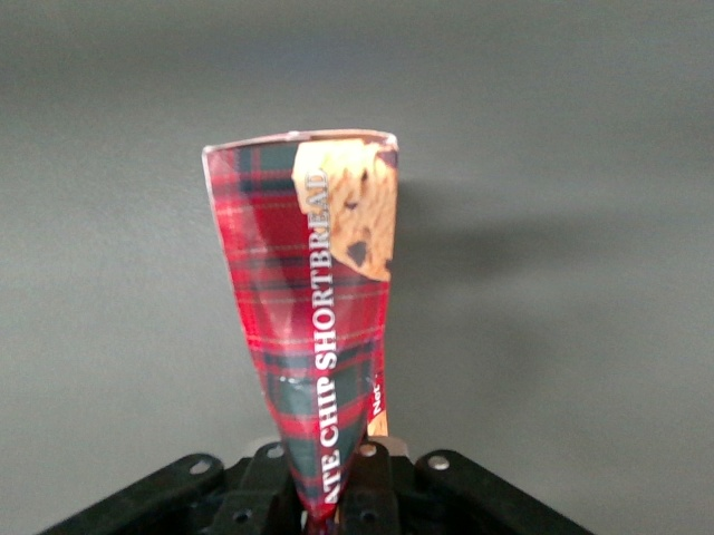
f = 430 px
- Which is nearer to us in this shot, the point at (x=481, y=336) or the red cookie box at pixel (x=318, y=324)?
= red cookie box at pixel (x=318, y=324)
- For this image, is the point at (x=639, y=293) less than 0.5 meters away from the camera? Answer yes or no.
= yes
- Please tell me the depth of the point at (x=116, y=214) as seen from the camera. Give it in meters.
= 0.243
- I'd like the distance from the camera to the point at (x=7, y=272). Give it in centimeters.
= 24.9
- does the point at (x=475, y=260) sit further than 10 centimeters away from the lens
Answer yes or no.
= yes
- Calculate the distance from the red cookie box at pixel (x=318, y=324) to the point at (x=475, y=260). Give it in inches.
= 6.3
